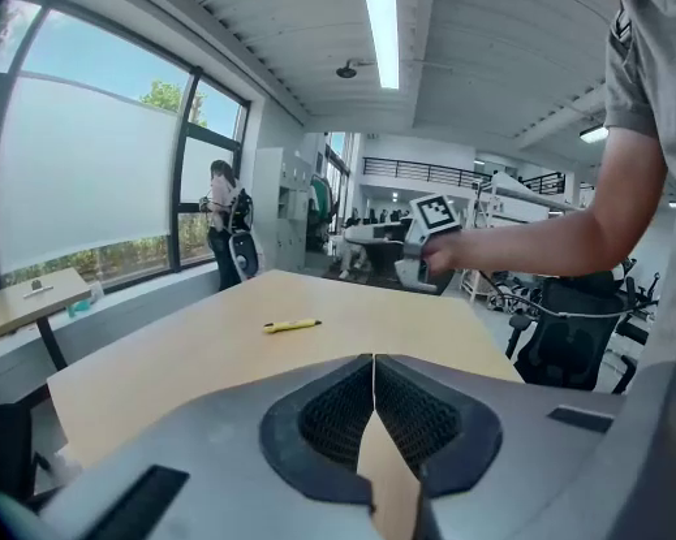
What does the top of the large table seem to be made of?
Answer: Light wood or a wood-look laminate.
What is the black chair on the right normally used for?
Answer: It is normally used for sitting on, for example while working at a desk.
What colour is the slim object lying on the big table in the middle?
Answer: The slim object on the table is yellow.
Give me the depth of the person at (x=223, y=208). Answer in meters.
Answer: Roughly 1.85 m from the viewpoint.
